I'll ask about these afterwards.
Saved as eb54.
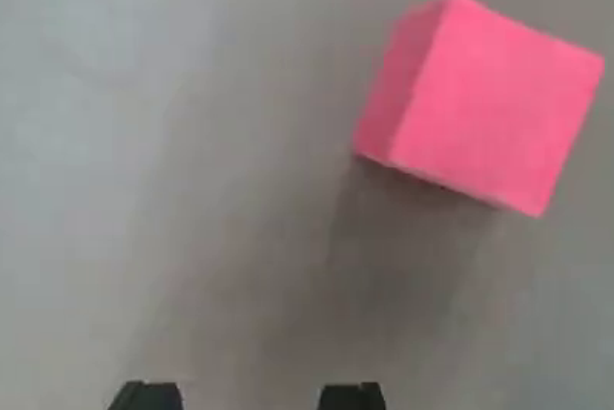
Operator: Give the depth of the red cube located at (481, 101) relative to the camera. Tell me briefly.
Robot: Approximately 20 cm.
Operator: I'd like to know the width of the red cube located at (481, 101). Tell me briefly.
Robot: roughly 8 cm
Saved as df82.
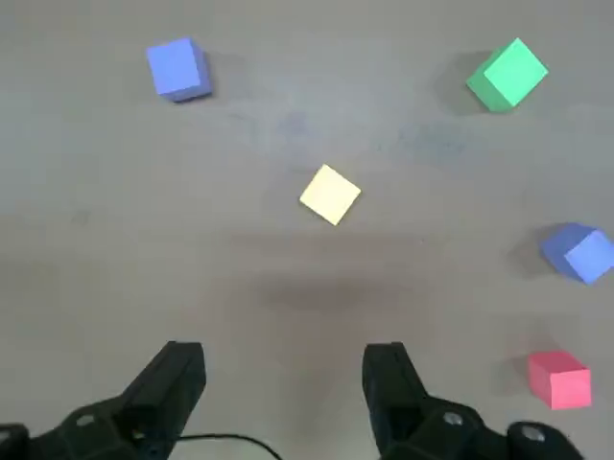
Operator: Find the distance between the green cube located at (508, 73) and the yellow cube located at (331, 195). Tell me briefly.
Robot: Roughly 28 cm.
